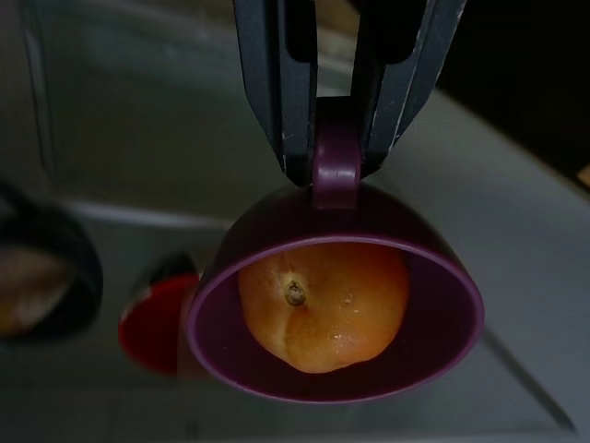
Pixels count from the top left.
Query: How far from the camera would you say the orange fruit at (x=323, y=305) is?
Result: 4.2 inches
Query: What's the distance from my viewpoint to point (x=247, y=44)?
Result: 2.6 inches
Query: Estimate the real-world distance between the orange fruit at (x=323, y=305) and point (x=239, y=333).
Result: 1.5 inches
